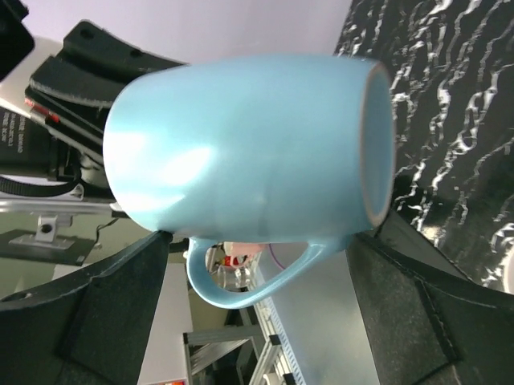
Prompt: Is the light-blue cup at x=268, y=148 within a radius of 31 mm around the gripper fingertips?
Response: No

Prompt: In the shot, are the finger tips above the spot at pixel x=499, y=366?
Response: Yes

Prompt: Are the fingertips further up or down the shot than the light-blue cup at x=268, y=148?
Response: Down

